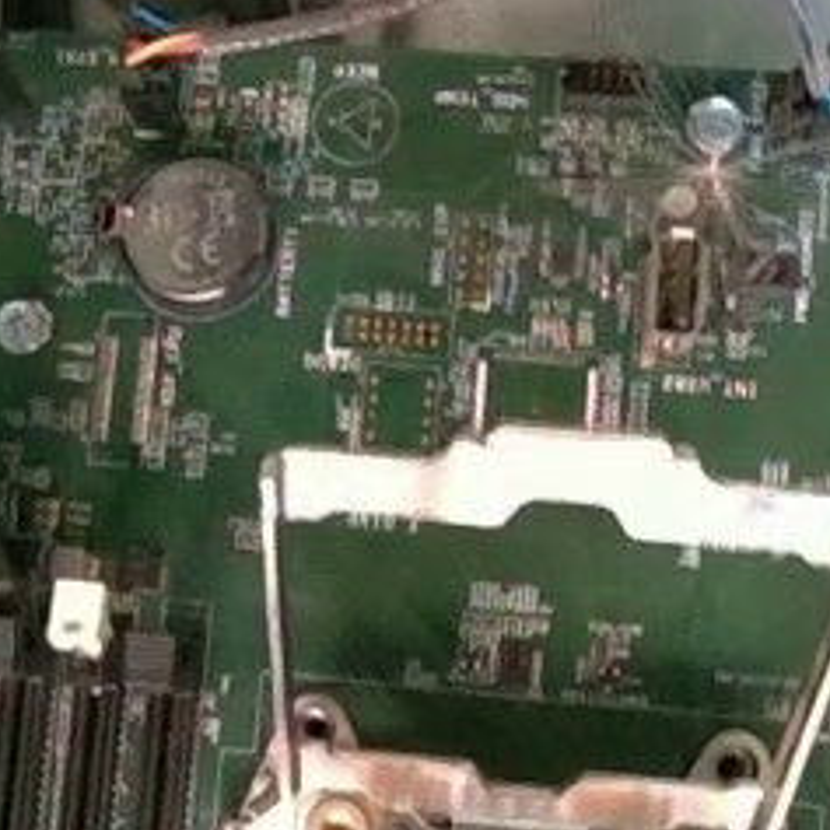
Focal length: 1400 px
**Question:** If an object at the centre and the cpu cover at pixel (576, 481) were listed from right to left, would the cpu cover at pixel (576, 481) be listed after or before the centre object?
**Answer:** Before.

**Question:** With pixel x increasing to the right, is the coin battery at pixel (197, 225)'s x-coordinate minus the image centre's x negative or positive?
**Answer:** Negative.

